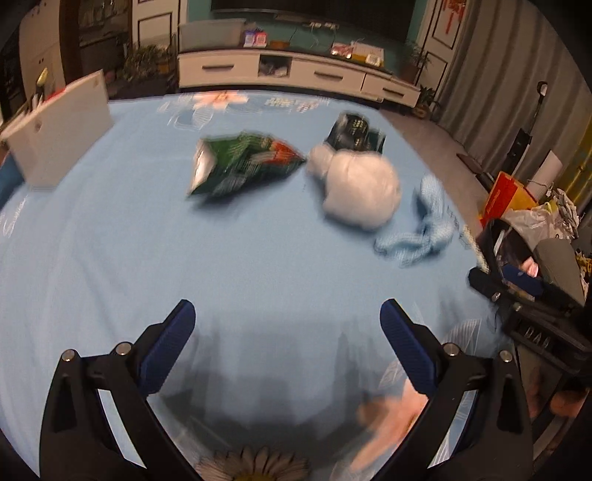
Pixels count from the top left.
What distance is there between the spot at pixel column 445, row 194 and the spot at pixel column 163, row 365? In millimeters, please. 373 millimeters
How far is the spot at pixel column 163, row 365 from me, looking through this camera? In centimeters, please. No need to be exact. 7 centimeters
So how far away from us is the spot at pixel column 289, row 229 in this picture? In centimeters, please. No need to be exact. 20 centimeters
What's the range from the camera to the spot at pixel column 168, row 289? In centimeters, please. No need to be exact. 15 centimeters
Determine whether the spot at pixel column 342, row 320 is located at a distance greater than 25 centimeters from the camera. no
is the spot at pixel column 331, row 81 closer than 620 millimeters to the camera no
